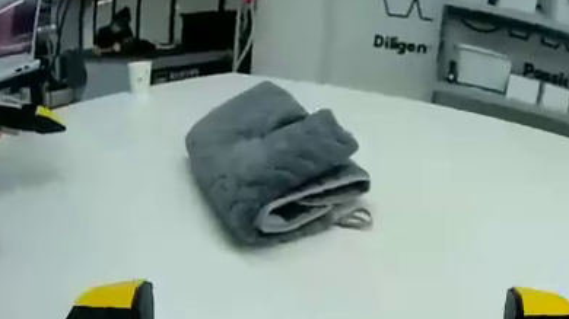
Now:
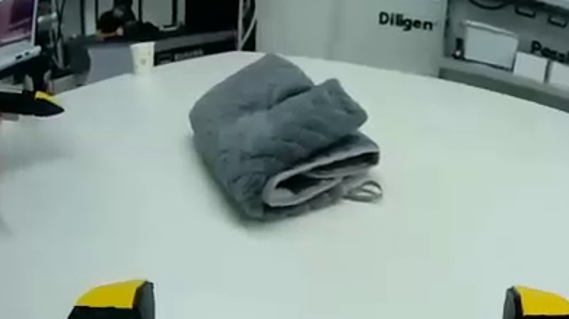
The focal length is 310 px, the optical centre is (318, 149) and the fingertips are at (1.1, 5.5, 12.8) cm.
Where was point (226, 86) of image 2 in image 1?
[222, 111]
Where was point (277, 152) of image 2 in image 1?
[271, 180]
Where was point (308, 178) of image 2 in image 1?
[300, 206]
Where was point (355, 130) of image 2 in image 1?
[346, 159]
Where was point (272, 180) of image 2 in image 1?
[266, 207]
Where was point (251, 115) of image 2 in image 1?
[246, 142]
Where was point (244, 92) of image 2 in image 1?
[239, 118]
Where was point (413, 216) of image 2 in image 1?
[402, 242]
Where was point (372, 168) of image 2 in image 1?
[363, 195]
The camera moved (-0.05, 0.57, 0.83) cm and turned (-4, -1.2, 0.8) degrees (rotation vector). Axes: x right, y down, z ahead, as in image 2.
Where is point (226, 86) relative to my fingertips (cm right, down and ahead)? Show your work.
Match in image 1: (222, 111)
Lens distortion: small
Corrected for the turn = (222, 111) rotated by (4, 1.2, -0.8) degrees = (227, 90)
Parallax in y = 90 - 86 = 4 px, too small to triangulate
Estimated depth ≈ 31.8 cm
Right of the camera ≈ -9.8 cm
Down from the camera ≈ -6.8 cm
Offset = (right, down, depth) - fingertips = (-9.8, -6.8, 31.8) - (1.1, 5.5, 12.8) = (-10.9, -12.3, 19.0) cm
Would the fingertips close on that exact spot? no
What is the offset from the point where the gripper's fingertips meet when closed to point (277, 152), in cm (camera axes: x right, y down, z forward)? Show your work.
Match in image 1: (271, 180)
Lens distortion: small
Corrected for the turn = (271, 180) rotated by (4, 1.2, -0.8) degrees = (278, 159)
Parallax in y = 159 - 152 = 7 px, too small to triangulate
Estimated depth ≈ 23.1 cm
Right of the camera = (x - centre x) * depth / focal length = (277 - 318) * 23.1 / 310 = -3.1 cm
Down from the camera = (y - centre y) * depth / focal length = (152 - 149) * 23.1 / 310 = 0.2 cm
Offset = (right, down, depth) - fingertips = (-3.1, 0.2, 23.1) - (1.1, 5.5, 12.8) = (-4.2, -5.3, 10.3) cm
Would the fingertips close on that exact spot? no
